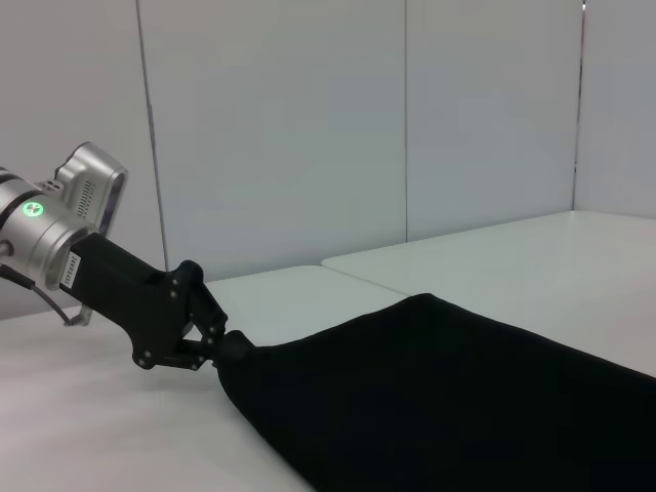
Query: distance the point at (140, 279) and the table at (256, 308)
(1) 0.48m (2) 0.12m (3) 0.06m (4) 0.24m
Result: (4)
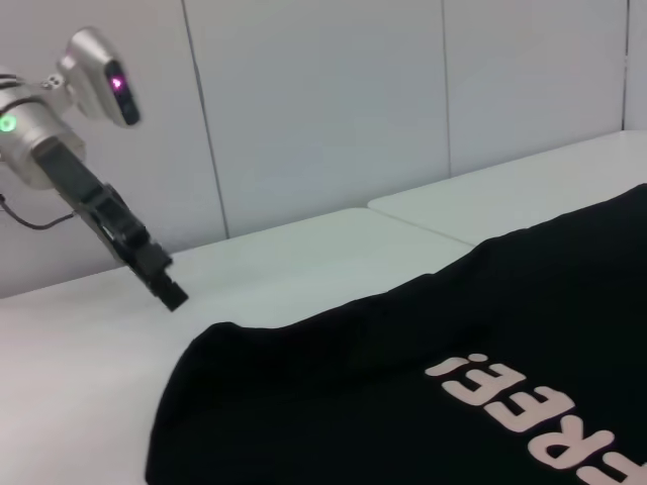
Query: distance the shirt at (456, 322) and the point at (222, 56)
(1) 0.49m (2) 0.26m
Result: (1)
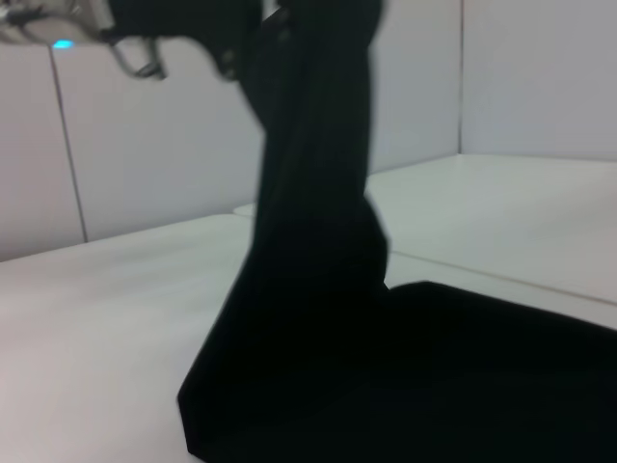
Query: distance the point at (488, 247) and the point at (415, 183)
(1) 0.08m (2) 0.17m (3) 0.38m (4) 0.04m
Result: (3)
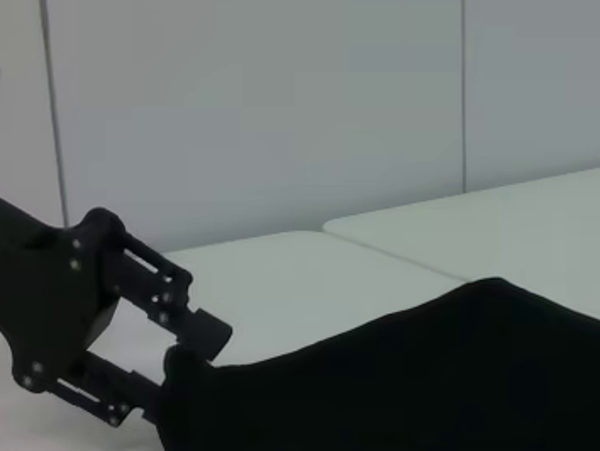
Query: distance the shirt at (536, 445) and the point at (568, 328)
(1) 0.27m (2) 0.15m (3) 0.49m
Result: (2)
